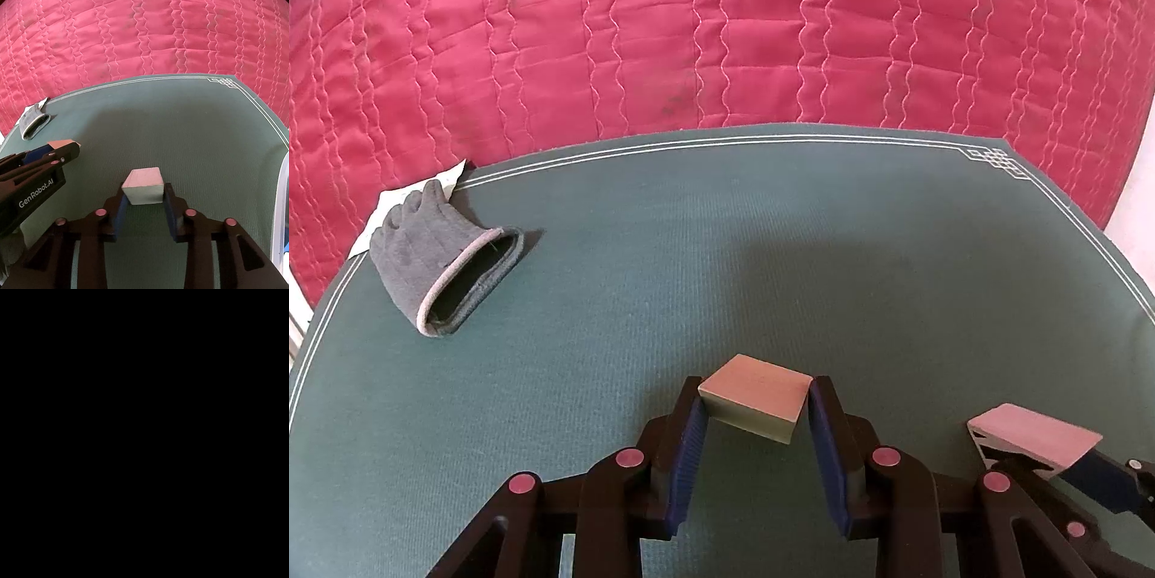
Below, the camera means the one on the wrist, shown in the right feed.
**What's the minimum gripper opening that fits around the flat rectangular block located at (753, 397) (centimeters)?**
2.9 cm

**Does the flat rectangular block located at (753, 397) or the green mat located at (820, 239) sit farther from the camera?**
the green mat

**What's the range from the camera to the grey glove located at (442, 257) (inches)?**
6.8 in

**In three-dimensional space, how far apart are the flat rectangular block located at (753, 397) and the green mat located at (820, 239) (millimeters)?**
134 mm

